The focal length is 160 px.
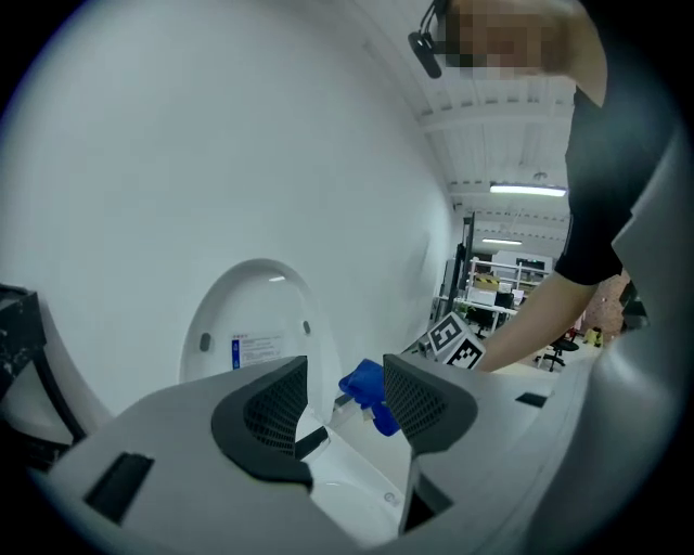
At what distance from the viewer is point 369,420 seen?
23.9 cm

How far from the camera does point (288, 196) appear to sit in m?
0.457

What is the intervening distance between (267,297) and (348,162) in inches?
24.99

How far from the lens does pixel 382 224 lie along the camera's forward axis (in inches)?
34.62

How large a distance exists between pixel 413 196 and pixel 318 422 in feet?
4.870

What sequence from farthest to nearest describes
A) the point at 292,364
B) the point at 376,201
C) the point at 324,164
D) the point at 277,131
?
the point at 376,201, the point at 324,164, the point at 277,131, the point at 292,364

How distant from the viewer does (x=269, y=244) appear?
43.4cm

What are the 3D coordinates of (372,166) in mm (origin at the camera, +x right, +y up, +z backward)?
(126, 570, -757)

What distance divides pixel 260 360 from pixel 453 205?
11.661ft

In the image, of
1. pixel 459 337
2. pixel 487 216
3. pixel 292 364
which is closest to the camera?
pixel 292 364

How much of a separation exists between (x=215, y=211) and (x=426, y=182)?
1746 millimetres

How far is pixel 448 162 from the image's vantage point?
1.704 metres

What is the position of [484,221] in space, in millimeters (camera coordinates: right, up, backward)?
(2851, 1131, -2762)

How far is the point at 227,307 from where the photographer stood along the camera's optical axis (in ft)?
1.009

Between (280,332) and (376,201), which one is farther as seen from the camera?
(376,201)

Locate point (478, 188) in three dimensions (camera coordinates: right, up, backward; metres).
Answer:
(1.949, 1.309, -1.887)

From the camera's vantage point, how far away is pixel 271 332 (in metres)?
0.389

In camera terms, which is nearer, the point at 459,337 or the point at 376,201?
the point at 459,337

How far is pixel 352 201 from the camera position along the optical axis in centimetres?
68.0

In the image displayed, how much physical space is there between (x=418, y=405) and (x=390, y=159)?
116.7 centimetres

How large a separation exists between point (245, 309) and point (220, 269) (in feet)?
0.382

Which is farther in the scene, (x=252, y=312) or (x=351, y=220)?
(x=351, y=220)

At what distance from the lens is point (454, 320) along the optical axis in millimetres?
229
